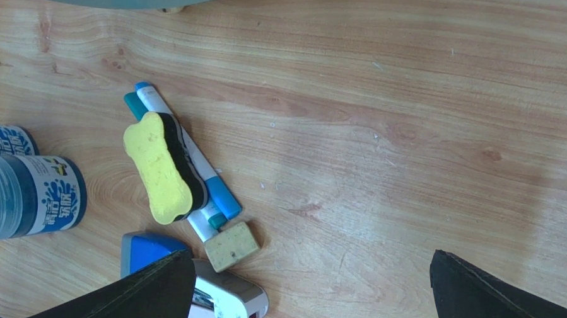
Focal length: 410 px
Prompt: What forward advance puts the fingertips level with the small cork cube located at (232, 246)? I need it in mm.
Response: 70mm.

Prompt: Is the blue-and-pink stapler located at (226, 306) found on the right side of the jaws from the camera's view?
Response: No.

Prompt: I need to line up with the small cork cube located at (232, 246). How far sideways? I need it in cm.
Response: 5cm to the left.

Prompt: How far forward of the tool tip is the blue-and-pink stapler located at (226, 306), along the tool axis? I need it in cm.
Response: 4cm.

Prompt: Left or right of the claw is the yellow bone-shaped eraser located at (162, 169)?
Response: Left.

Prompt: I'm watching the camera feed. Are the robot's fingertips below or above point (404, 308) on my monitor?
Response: Above.

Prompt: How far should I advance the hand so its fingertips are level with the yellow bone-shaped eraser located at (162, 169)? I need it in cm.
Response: 11cm.

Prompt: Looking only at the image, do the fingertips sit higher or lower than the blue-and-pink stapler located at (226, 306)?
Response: Higher.

